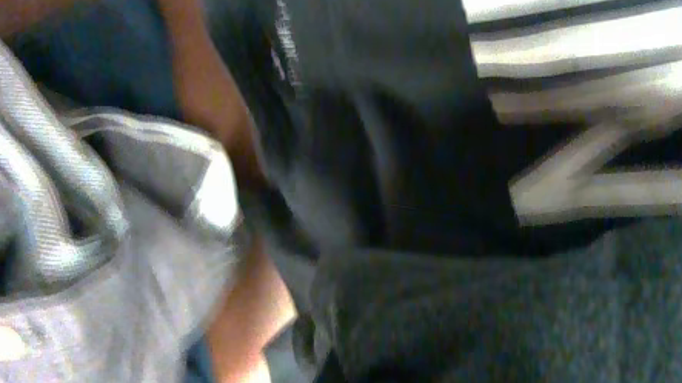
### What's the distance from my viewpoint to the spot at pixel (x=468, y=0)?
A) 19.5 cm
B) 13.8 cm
A)

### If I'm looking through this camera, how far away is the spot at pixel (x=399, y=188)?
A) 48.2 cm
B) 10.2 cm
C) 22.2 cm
C)

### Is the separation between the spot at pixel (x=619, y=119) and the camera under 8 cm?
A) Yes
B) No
B)

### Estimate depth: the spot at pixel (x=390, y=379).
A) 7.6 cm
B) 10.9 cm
A)

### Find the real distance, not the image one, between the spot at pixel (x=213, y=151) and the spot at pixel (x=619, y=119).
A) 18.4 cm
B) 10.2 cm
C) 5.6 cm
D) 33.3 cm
A)

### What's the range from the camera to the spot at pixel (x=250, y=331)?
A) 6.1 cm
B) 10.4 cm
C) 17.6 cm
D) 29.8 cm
D)

